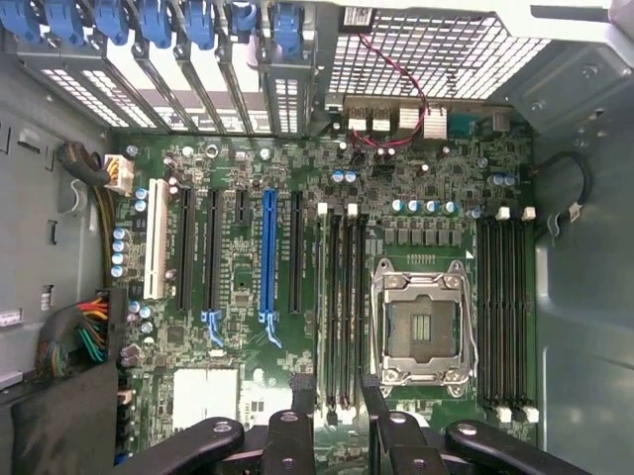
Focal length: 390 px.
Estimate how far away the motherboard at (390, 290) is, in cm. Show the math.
Real size ≈ 30.6 cm
Edges: (130, 306), (533, 282)
Size in pixels = √((533 - 130)² + (306 - 282)²) = 404 px
Distance = focal length · real size / size in pixels = 390 · 30.6 / 404 = 29.5 cm
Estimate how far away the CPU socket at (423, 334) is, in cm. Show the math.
Real size ≈ 8.3 cm
Edges: (422, 384), (425, 272)
Size in pixels = √((425 - 422)² + (384 - 272)²) = 112 px
Distance = focal length · real size / size in pixels = 390 · 8.3 / 112 = 28.9 cm
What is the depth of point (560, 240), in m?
0.283
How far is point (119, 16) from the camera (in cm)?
17.8
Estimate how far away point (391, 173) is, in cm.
30.2
